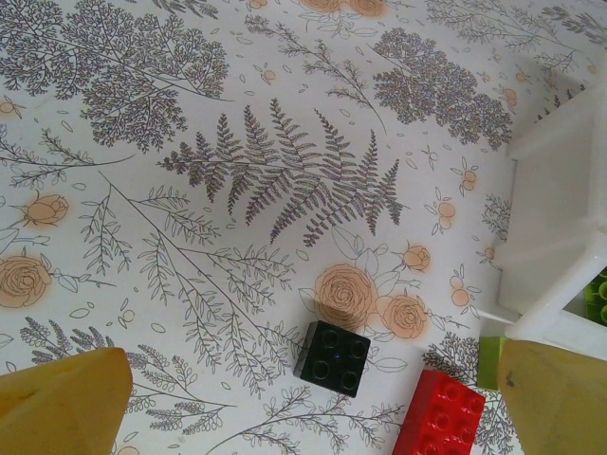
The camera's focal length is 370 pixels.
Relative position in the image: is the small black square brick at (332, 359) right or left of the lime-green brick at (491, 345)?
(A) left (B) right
A
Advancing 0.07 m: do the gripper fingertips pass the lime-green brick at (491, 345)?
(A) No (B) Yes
A
